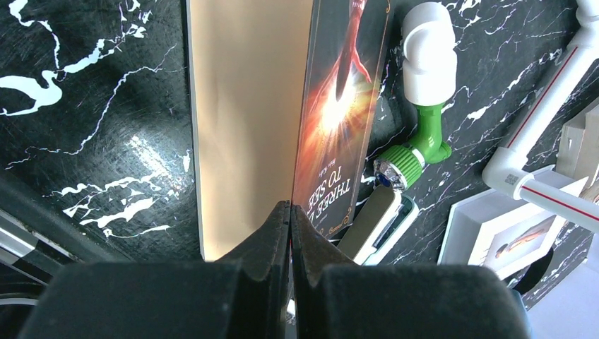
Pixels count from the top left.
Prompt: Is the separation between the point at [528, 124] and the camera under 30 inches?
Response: yes

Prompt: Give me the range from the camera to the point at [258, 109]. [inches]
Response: 8.1 inches

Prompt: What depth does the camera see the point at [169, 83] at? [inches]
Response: 7.2 inches

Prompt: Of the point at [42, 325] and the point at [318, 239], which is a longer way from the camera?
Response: the point at [318, 239]

